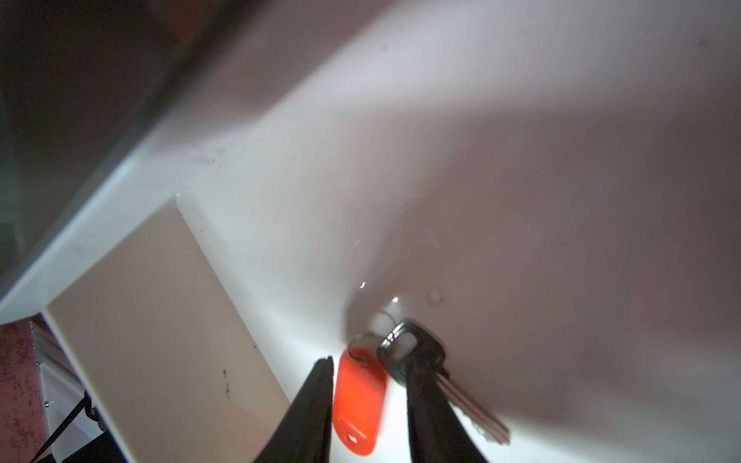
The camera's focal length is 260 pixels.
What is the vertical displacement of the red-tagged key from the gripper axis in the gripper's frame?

Down: 0.9cm

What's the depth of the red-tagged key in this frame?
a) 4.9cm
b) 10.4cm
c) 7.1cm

b

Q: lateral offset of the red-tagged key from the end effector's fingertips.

Left: 0.2cm

